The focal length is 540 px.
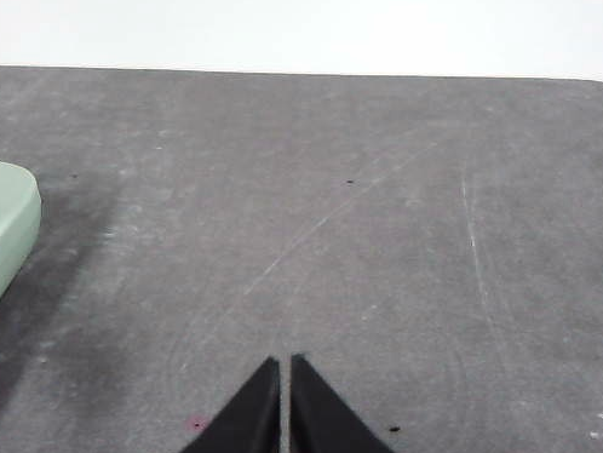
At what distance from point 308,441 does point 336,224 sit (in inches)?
12.41

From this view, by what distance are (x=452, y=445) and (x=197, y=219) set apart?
0.763ft

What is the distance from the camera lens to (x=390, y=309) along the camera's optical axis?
0.32m

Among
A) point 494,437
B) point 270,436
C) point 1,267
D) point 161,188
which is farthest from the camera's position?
point 161,188

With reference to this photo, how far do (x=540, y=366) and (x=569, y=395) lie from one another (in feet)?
0.07

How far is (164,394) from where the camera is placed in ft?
0.85

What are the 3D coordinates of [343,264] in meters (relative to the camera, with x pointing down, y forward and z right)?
(0.025, 0.360, 0.028)

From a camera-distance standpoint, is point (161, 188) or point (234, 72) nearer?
point (161, 188)

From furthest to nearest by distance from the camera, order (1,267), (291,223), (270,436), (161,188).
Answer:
(161,188)
(291,223)
(1,267)
(270,436)

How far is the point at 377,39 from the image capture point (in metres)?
0.69

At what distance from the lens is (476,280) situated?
353mm

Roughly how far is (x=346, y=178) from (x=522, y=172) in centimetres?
15.8

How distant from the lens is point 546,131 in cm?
57.8

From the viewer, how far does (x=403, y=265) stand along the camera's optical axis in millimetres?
362

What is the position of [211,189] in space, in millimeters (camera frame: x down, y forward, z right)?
(-30, 437, -72)

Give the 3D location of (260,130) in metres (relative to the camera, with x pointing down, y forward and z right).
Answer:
(-0.096, 0.545, -0.040)

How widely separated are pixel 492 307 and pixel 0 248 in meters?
0.28

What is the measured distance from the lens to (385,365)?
0.939 ft

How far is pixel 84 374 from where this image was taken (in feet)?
0.88

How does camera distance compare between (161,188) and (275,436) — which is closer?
(275,436)

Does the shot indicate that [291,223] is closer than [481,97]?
Yes

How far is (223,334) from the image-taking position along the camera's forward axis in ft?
0.98

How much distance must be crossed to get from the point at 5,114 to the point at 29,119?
31mm
